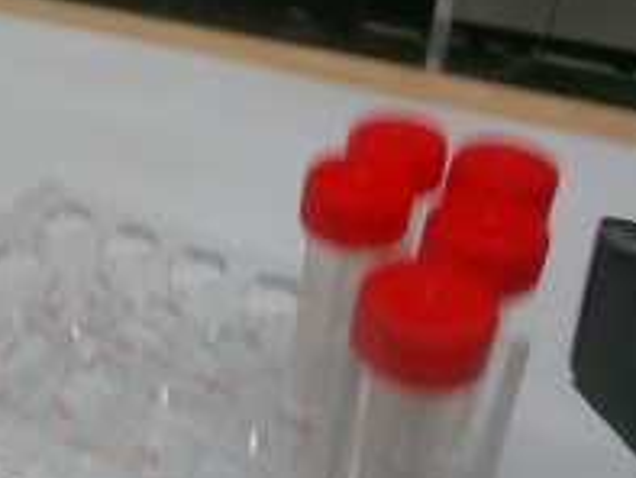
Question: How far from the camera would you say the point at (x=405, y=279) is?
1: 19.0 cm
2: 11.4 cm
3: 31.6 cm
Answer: 2

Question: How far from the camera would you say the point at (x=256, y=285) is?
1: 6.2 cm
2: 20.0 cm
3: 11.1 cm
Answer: 2

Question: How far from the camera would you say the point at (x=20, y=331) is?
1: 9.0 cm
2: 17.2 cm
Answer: 2

